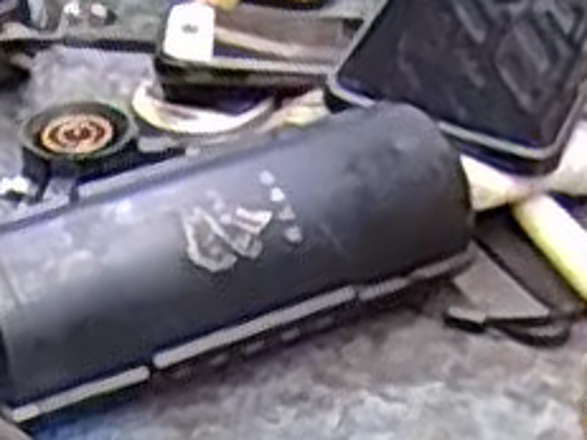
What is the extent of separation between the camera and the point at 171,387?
0.48m

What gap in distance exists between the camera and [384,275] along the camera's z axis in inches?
19.78

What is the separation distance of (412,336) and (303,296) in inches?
1.72

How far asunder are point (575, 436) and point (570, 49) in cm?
104.6

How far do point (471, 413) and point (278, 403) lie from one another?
5.3 centimetres

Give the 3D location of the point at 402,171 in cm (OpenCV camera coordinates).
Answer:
(3.1, -1.4, 50.2)

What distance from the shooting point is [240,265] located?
1.565ft

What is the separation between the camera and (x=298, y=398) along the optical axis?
1.604 ft

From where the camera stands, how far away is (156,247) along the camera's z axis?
0.47 m

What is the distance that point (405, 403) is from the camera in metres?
0.49

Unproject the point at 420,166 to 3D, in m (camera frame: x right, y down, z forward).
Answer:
(0.037, -0.016, 0.507)

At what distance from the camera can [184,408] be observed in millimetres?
484

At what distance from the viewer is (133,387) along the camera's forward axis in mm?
481

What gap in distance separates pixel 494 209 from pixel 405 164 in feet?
0.20

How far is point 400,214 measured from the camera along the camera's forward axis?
499 mm

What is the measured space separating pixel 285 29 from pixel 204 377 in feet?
0.76

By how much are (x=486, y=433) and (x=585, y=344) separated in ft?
0.16

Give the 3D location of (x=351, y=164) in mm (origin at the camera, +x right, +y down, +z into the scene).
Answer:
(17, -16, 496)
